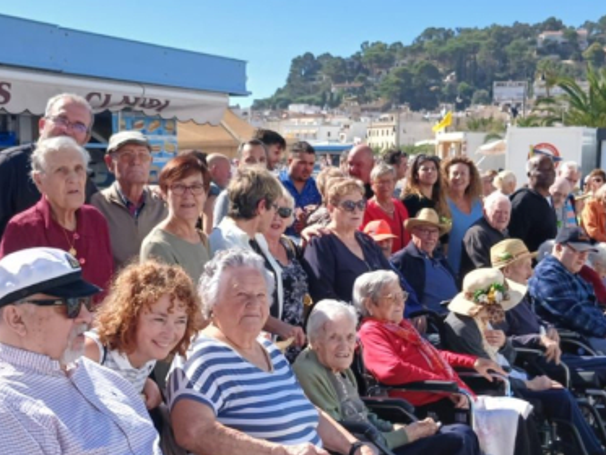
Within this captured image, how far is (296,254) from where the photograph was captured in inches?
187

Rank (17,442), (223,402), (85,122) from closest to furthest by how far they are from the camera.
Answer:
(17,442)
(223,402)
(85,122)

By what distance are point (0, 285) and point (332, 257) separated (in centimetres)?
264

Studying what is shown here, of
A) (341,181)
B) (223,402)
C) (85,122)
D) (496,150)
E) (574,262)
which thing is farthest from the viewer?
(496,150)

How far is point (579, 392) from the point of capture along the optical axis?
5226 millimetres

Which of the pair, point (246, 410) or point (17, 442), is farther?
point (246, 410)

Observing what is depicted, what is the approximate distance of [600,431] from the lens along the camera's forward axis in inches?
190

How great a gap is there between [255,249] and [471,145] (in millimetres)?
39374

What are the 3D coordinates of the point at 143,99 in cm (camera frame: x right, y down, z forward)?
(-165, -132, 945)

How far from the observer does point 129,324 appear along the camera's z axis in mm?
2855

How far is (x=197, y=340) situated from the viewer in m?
3.20

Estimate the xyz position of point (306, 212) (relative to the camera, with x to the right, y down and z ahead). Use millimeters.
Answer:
(20, -105, 6294)

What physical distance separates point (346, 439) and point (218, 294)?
747 millimetres

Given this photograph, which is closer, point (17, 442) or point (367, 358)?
point (17, 442)

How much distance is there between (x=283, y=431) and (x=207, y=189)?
123 centimetres

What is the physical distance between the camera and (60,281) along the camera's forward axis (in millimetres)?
2259

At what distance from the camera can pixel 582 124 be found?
32.5m

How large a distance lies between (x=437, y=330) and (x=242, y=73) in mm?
7990

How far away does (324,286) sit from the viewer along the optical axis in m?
4.65

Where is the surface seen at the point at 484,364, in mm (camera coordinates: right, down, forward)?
(912, 690, 4653)

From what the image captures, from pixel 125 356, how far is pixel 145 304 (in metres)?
0.18

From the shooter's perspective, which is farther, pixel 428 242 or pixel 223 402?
pixel 428 242

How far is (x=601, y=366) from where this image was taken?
5.43m
